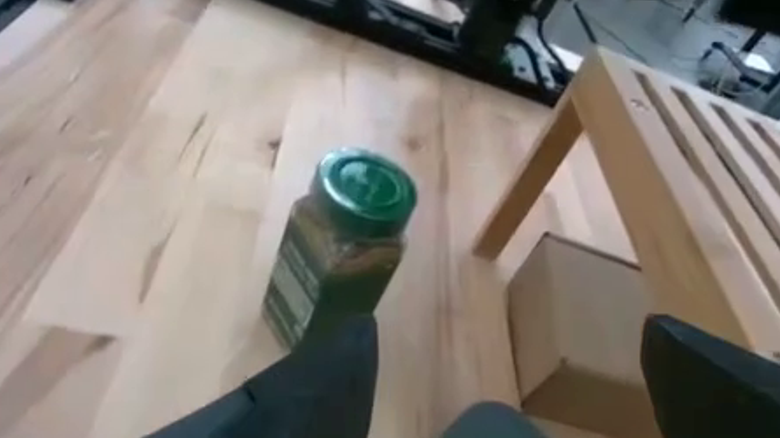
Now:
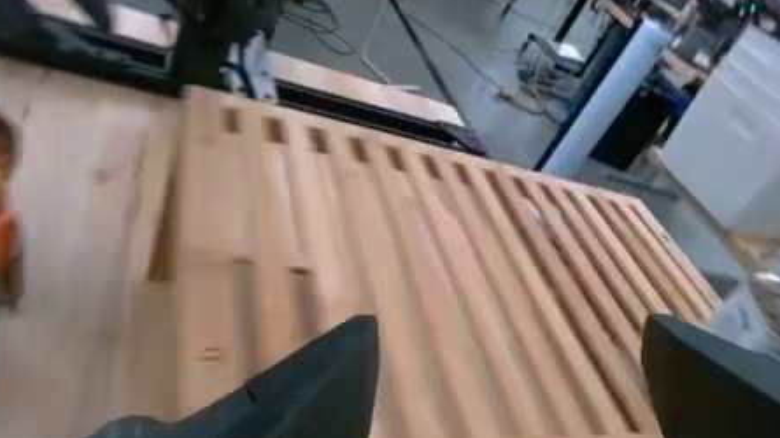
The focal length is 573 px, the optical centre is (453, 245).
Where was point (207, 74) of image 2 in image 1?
[489, 51]
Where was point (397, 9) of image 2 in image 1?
[576, 9]
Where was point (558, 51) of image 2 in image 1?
[745, 61]
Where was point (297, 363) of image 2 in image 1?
on the gripper
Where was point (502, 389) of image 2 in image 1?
out of view
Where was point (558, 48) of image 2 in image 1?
[745, 58]
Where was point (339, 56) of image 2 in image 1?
hidden
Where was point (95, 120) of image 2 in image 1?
[398, 89]
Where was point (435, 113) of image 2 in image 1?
hidden
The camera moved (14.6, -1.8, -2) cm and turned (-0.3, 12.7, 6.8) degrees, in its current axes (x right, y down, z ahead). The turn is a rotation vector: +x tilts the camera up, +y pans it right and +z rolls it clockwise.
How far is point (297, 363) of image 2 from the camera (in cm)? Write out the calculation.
Match in image 1: it moves with the camera, so can't triangulate
Depth ≈ 8.0 cm
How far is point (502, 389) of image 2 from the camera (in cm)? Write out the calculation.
Match in image 1: out of view, so can't triangulate
Depth ≈ 25.6 cm
